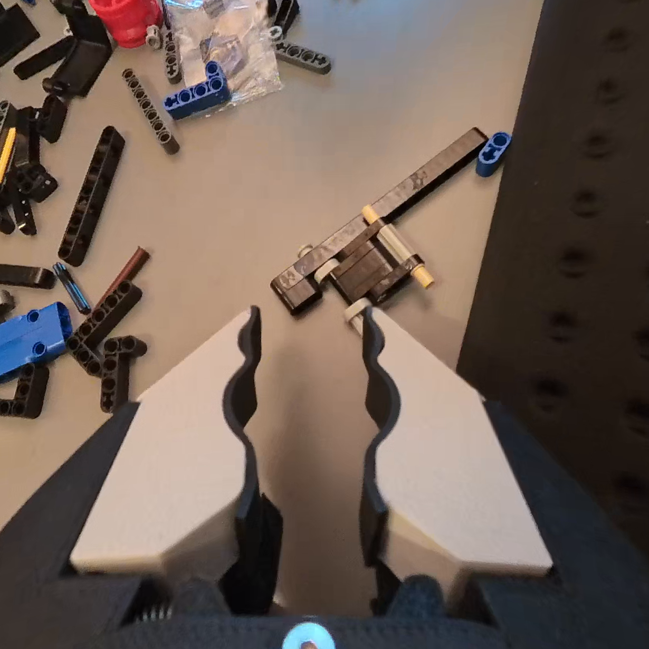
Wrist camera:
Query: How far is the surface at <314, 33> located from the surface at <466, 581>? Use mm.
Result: Roughly 237 millimetres
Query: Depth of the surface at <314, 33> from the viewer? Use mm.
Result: Roughly 216 millimetres
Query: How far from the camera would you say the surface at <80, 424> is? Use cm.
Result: Roughly 17.2 centimetres
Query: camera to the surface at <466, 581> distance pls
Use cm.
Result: Roughly 5.9 centimetres
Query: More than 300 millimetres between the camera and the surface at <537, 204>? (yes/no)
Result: No
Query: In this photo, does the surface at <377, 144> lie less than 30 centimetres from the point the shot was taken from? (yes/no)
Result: Yes
